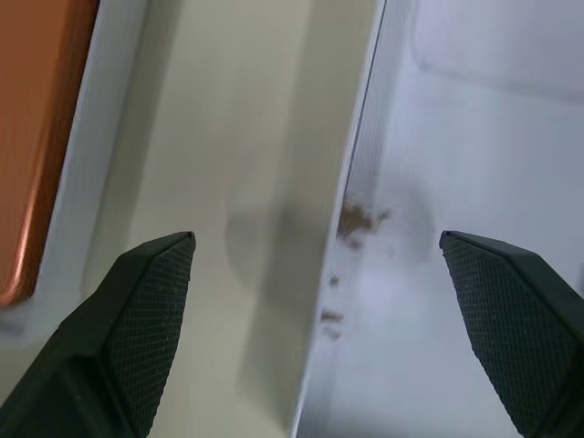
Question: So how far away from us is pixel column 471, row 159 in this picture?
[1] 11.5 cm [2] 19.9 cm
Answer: [1]

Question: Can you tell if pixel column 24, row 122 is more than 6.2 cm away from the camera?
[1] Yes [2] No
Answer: [1]

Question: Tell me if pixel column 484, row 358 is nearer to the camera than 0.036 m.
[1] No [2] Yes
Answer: [1]

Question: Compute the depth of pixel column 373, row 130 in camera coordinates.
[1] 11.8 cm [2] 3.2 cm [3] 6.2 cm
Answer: [1]

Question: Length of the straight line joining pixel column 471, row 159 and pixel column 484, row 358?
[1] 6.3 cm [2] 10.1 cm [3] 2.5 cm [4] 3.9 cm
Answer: [1]

